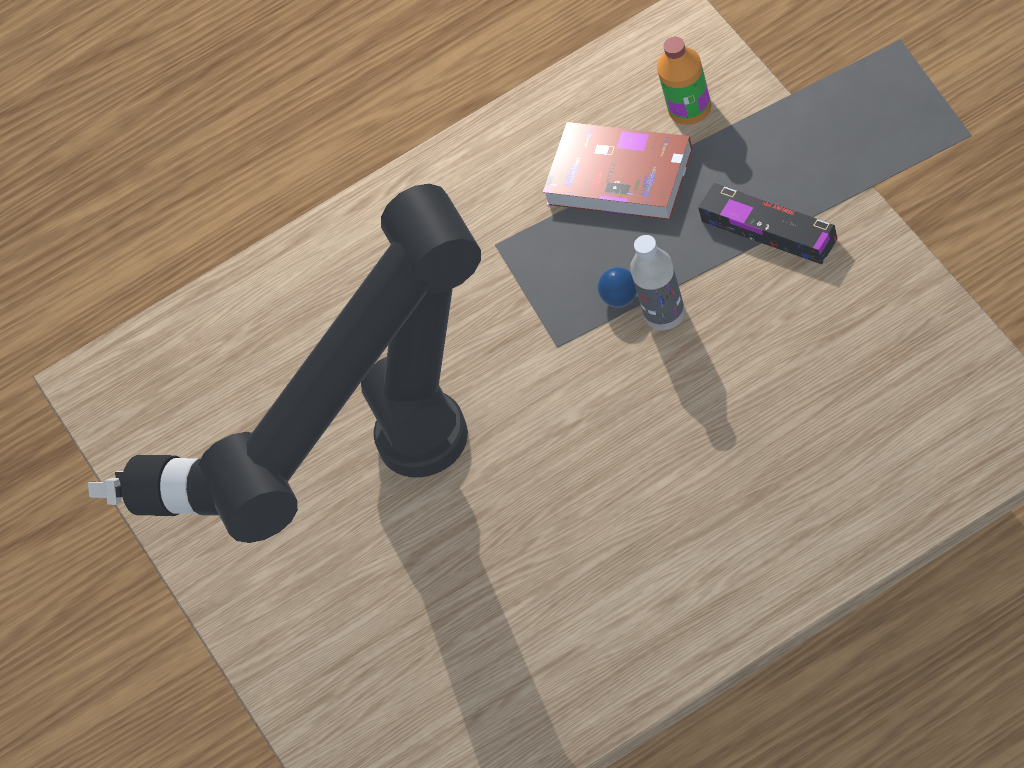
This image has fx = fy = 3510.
Operator: For this image, determine the depth of the bottle at x=683, y=83. Report lengths in m. Round it. Tell me briefly.
Robot: The scene depth at the bottle at x=683, y=83 is 5.0 metres.
Operator: At what distance from the camera does the book at x=618, y=170 appear? Report lengths in m. Round it. Tell me briefly.
Robot: The scene depth at the book at x=618, y=170 is 5.0 metres.
Operator: Let me know the depth of the box at x=768, y=223. Report lengths in m. Round it. Use a full sentence.
Robot: The camera sees the box at x=768, y=223 at a depth of 4.9 metres.
Operator: What's the distance to the point at x=369, y=161 from the camera position? Report lengths in m. Round it. Tell me briefly.
Robot: The point at x=369, y=161 sits 6.1 metres from the camera.
Operator: So which is further, the point at x=777, y=60 or the point at x=416, y=275? Use a full sentence.
Robot: Between the point at x=777, y=60 and the point at x=416, y=275, the more distant from the lens is the point at x=777, y=60.
Operator: Is the point at x=406, y=369 less than 3 metres from the camera? (Y/N)
Robot: N.
Operator: how far away is the point at x=278, y=483 from the box at x=768, y=223
Report lengths in m. Round it. Use a full sentence.
Robot: As the crow flies, the box at x=768, y=223 to the point at x=278, y=483 is 0.9 metres.
